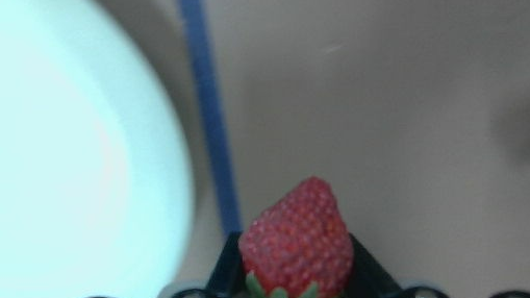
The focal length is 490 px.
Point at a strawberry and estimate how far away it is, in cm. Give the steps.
Location: (296, 248)
Edge pixels: (246, 277), (349, 237)
Size in the image = √((349 - 246)² + (277 - 237)²) = 110 px
Real size ≈ 2.8 cm
Distance from the camera = focal length × real size / size in the image = 490 × 2.8 / 110 = 12.5 cm
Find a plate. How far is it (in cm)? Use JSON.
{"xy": [55, 189], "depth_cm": 20.3}
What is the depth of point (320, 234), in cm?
12.1
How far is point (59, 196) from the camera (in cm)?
20.5
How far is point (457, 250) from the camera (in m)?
0.208
